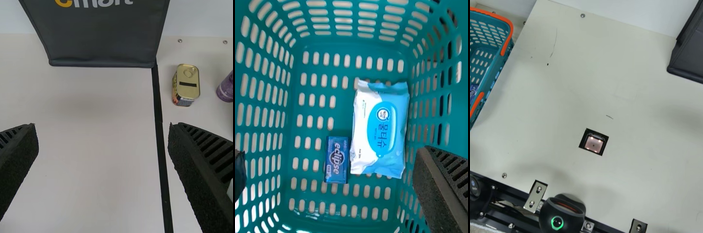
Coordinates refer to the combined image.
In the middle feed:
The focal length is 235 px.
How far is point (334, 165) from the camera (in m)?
0.381
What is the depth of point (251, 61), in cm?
27.5
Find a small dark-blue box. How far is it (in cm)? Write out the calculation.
Pixel: (336, 162)
Edges: (335, 182), (338, 136)
Apparent size = sqrt((338 - 335)**2 + (182 - 136)**2) = 46 px
Physical size ~ 7.5 cm
Depth = focal length * physical size / apparent size = 235 * 7.5 / 46 = 38.3 cm
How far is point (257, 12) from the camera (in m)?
0.271
